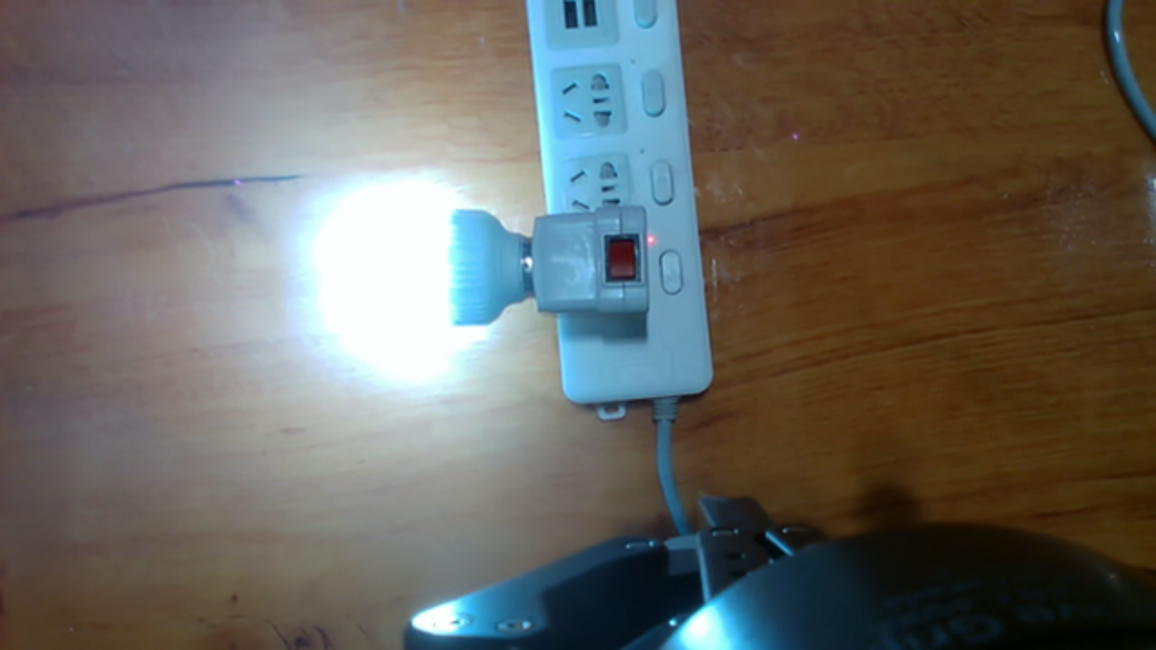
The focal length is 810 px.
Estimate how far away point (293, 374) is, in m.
0.411
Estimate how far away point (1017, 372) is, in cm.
40.4
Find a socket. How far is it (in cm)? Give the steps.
Pixel: (587, 92)
Edges: (554, 104), (624, 98)
Size in the image = sqrt((624 - 554)^2 + (104 - 98)^2) = 70 px
True size ≈ 3.3 cm
Distance from the camera = focal length * true size / size in the image = 810 * 3.3 / 70 = 38.2 cm
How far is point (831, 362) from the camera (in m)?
0.406
